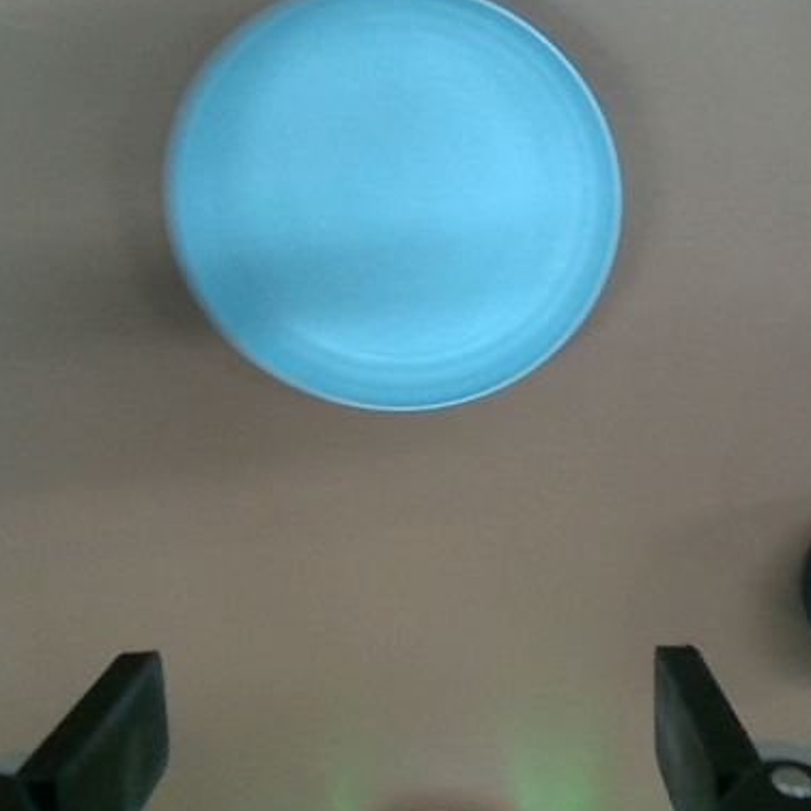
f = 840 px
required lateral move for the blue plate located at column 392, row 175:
Left.
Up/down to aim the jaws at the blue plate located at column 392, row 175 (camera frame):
Up.
